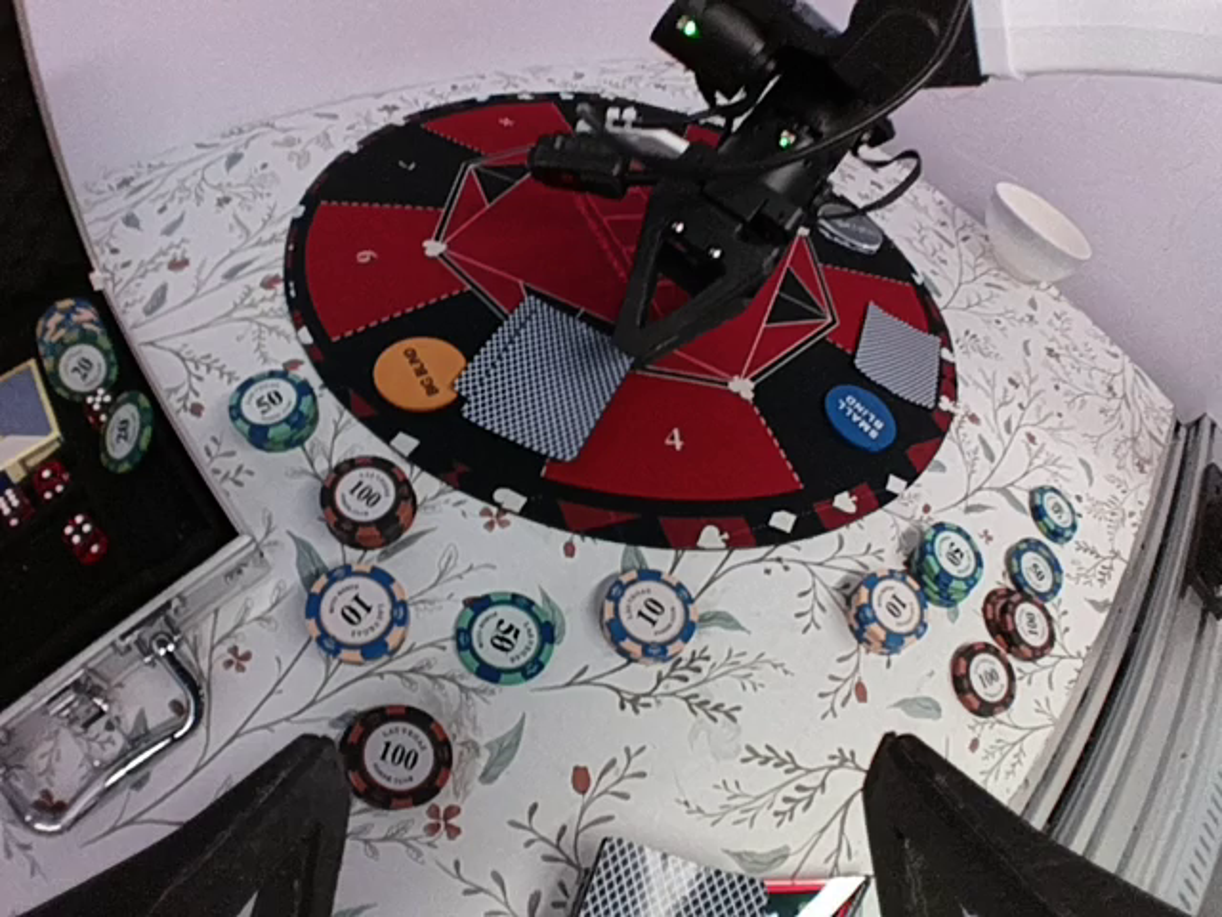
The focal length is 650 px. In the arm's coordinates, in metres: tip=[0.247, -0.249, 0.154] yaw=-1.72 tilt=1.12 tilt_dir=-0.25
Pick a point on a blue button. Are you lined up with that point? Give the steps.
Blue button: pixel (860, 415)
Where the gripper would land, going straight down: (523, 837)
Gap right in the image ≈ 0.181 m
Gap up in the image ≈ 0.222 m
Image right, in the arm's axes = (cos(yaw), sin(yaw)) = (cos(-1.72), sin(-1.72)) = (-0.149, -0.989)
Image up, in the arm's axes = (-sin(yaw), cos(yaw)) = (0.989, -0.149)
Move = gap right × image right + gap up × image up = 0.181 × (-0.149, -0.989) + 0.222 × (0.989, -0.149) = (0.193, -0.212) m
New position = tip + move = (0.247, -0.249) + (0.193, -0.212) = (0.440, -0.461) m
Length of the move = √(0.193² + (-0.212)²) = 0.287 m
Lined up (within 0.02 m)? 0.287 ≥ 0.02, so no
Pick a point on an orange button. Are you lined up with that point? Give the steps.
Orange button: pixel (417, 371)
Where the gripper would land, going straight down: (523, 837)
Gap right in the image ≈ -0.069 m
Gap up in the image ≈ 0.210 m
Image right, in the arm's axes = (cos(yaw), sin(yaw)) = (cos(-1.72), sin(-1.72)) = (-0.149, -0.989)
Image up, in the arm's axes = (-sin(yaw), cos(yaw)) = (0.989, -0.149)
Move = gap right × image right + gap up × image up = -0.069 × (-0.149, -0.989) + 0.210 × (0.989, -0.149) = (0.218, 0.037) m
New position = tip + move = (0.247, -0.249) + (0.218, 0.037) = (0.465, -0.212) m
Length of the move = √(0.218² + 0.037²) = 0.221 m
Lined up (within 0.02 m)? 0.221 ≥ 0.02, so no
